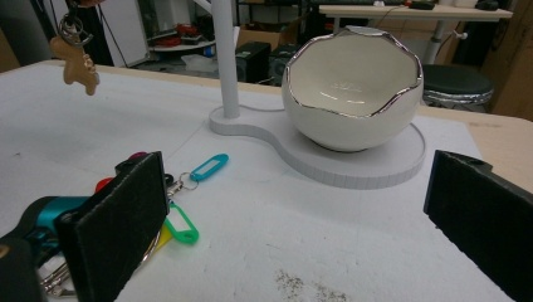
the depth move for the green tag to reach the shiny bowl at <352, 86>, relative to the camera, is farther
The way the green tag must go, vertically in the frame, to land at the shiny bowl at <352, 86> is up.
To reach the green tag, the shiny bowl at <352, 86> would have to move horizontally in the image, toward the left.
